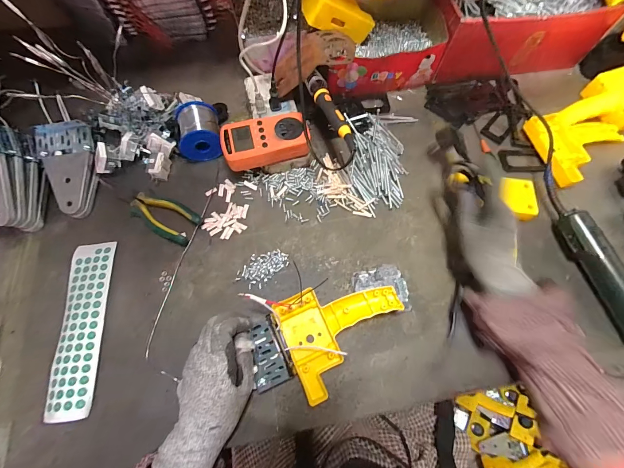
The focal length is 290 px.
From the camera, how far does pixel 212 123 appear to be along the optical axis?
18.42 inches

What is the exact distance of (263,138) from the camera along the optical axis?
1.397ft

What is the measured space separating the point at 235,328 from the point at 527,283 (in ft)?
1.096

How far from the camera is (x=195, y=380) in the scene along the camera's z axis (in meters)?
0.311

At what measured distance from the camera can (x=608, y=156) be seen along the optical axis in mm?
521

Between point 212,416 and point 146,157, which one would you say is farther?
point 146,157

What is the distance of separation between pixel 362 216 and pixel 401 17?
15.70 inches

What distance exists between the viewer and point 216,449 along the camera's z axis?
0.307m

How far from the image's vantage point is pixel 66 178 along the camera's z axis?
0.438 metres

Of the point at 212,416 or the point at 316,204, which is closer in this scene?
the point at 212,416

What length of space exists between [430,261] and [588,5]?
0.518m

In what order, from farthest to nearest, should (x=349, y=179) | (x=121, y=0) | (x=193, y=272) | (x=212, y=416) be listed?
(x=121, y=0)
(x=349, y=179)
(x=193, y=272)
(x=212, y=416)

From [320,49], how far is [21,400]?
2.065 ft

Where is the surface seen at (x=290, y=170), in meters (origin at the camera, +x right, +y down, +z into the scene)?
(-0.035, -0.103, 0.472)

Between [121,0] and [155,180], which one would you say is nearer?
[155,180]

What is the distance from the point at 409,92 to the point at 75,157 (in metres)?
0.570

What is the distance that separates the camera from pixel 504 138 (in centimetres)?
50.9

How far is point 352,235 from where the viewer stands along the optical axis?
0.443m

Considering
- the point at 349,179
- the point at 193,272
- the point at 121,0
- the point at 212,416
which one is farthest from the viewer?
the point at 121,0

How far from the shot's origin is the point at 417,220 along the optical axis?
45.5 cm

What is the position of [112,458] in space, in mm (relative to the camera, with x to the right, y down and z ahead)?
(-232, 261, 340)

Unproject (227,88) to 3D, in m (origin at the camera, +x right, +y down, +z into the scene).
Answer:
(-0.161, -0.276, 0.556)

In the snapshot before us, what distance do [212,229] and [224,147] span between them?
4.84 inches
